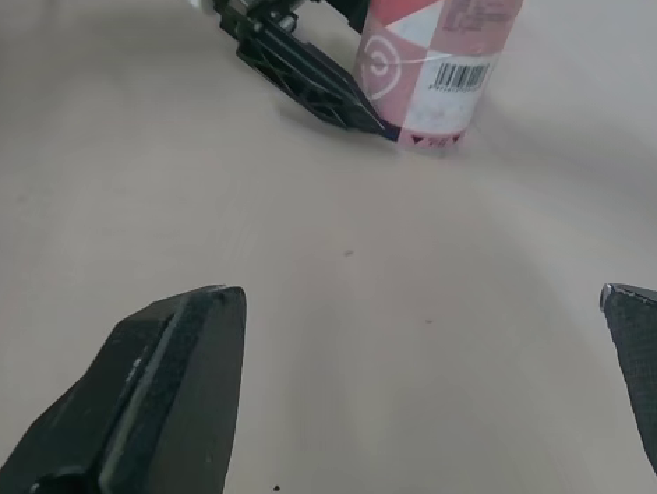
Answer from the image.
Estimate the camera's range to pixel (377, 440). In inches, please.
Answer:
From the viewpoint of this photo, pixel (377, 440) is 6.5 inches away.
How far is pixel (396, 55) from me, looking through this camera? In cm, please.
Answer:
From the viewpoint of this photo, pixel (396, 55) is 25.6 centimetres away.
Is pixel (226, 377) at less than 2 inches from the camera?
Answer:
Nope
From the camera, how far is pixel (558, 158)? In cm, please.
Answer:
Looking through the camera, pixel (558, 158) is about 30.0 centimetres away.
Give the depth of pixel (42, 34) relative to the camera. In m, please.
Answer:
The z-distance from the camera to pixel (42, 34) is 0.286 metres.
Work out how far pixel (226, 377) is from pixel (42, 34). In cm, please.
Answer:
The vector from pixel (226, 377) to pixel (42, 34) has a length of 26.9 centimetres.
